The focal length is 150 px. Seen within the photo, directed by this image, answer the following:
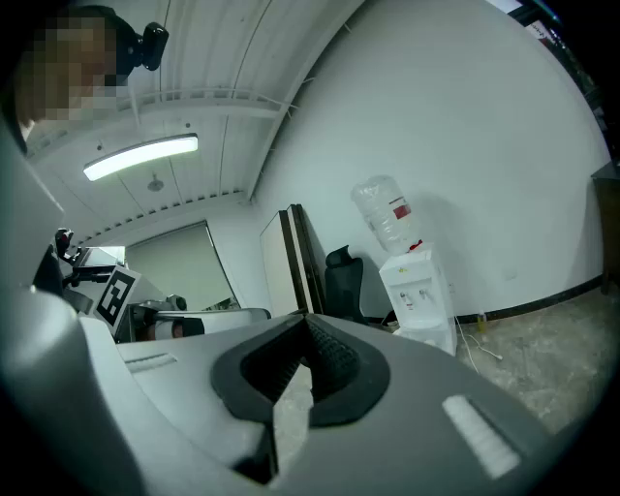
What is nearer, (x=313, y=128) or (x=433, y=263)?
(x=433, y=263)

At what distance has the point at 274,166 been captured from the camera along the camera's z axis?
1950 mm

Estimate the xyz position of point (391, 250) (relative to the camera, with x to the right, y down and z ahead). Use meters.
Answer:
(0.467, 0.028, 0.766)

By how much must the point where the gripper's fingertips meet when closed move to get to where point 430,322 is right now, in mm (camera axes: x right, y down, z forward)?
(676, 370, 512)

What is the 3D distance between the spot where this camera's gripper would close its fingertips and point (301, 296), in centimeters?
149.8

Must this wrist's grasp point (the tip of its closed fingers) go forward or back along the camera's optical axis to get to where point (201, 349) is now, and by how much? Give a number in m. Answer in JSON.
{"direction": "back", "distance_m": 0.055}

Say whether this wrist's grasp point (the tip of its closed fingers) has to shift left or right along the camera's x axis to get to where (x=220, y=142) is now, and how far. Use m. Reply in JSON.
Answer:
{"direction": "left", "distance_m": 1.105}

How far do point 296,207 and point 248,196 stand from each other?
1.429 metres

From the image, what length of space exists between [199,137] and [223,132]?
0.289 meters

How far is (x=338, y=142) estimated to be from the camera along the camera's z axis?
115.8cm

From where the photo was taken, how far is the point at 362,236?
4.289ft

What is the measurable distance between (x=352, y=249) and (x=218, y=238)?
7.104 ft

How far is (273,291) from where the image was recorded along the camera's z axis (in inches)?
77.40

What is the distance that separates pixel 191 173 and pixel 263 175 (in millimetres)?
1106

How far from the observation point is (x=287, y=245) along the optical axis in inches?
63.54

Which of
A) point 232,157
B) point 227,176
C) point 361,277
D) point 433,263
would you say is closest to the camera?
point 433,263

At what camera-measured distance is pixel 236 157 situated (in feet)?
6.004

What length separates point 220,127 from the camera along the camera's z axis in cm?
125.1

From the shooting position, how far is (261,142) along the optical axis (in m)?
1.716

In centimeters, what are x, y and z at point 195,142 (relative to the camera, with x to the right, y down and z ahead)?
(-106.3, -95.8, 99.3)

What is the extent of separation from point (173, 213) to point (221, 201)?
86.1 cm

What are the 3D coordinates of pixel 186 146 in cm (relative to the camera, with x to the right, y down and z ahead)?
(-114.4, -92.1, 97.1)

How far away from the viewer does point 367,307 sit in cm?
150.9

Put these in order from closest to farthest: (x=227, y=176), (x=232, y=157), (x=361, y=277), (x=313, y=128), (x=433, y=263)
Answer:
(x=433, y=263) < (x=361, y=277) < (x=313, y=128) < (x=232, y=157) < (x=227, y=176)

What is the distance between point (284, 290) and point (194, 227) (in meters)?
2.023

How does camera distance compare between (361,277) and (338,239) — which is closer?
(361,277)
